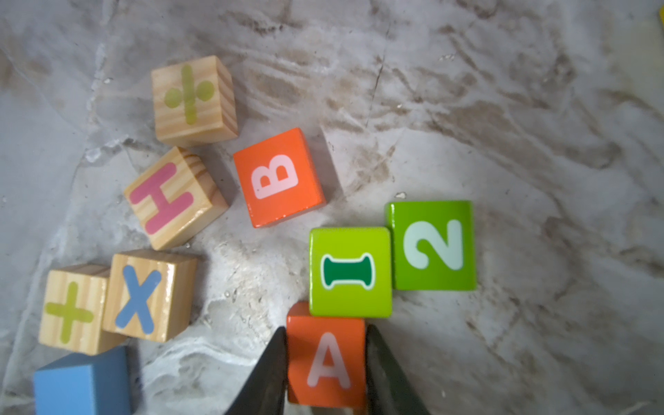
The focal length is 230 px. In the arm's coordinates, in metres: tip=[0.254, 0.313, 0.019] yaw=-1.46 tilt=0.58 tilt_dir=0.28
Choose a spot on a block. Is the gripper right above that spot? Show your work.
Block: at (325, 362)
Going straight down, the gripper lands at: (328, 338)
Offset right in the picture ≈ 0.001 m
Offset up in the picture ≈ -0.003 m
Picture right, in the arm's axes = (cos(yaw), sin(yaw)) = (cos(-1.46), sin(-1.46)) = (0.111, -0.994)
Picture up, in the arm's axes = (-sin(yaw), cos(yaw)) = (0.994, 0.111)
Move = offset right × picture right + offset up × picture up = 0.001 × (0.111, -0.994) + (-0.003) × (0.994, 0.111) = (-0.003, -0.001) m
New position = tip + move = (0.254, 0.313) + (-0.003, -0.001) = (0.251, 0.312) m
Distance to move = √((-0.003)² + (-0.001)²) = 0.003 m
Lined up (within 0.02 m)? 0.003 < 0.02, so yes
